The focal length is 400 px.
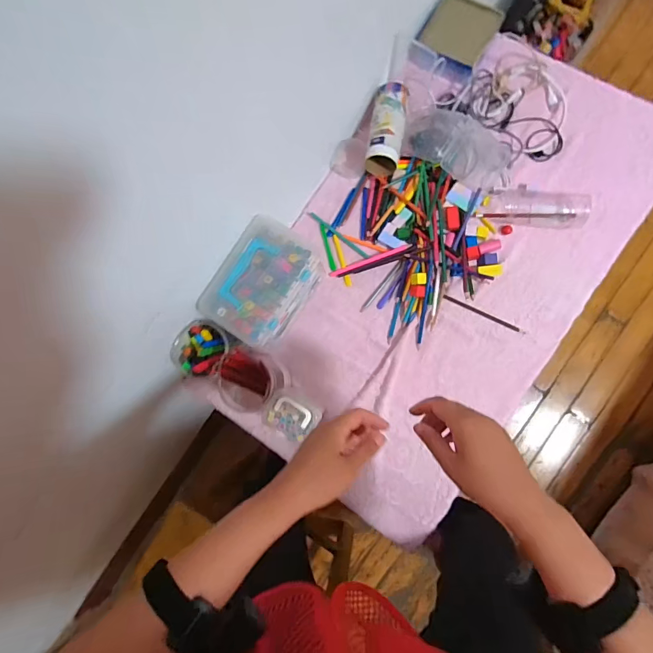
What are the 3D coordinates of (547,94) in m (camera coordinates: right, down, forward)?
(0.429, -0.450, 0.785)

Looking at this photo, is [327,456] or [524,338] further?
[524,338]

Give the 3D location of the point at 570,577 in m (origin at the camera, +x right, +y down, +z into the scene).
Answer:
(0.196, 0.202, 0.325)

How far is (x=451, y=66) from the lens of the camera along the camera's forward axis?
783 millimetres

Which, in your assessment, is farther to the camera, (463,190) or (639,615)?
(463,190)

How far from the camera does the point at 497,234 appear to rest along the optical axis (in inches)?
30.29

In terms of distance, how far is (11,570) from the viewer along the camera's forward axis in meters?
0.588

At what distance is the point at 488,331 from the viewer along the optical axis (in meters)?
0.758

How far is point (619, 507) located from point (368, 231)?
0.992 m

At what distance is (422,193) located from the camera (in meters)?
0.778

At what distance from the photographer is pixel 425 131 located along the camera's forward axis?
2.649 feet

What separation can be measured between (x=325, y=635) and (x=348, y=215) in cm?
67.4

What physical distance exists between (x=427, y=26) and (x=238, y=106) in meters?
0.411

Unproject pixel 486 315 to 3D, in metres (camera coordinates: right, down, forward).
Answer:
(0.300, -0.021, 0.760)

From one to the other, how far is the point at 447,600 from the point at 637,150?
863 mm

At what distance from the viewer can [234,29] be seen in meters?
0.657

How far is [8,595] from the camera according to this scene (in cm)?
59.3

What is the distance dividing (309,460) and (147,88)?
1.872ft

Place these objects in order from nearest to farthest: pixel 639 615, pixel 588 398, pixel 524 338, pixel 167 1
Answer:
pixel 639 615 → pixel 167 1 → pixel 524 338 → pixel 588 398

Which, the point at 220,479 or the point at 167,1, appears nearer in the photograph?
the point at 167,1

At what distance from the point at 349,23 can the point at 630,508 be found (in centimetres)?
126.6

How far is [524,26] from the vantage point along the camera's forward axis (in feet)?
3.620

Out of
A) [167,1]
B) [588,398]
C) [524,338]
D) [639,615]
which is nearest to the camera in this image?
[639,615]
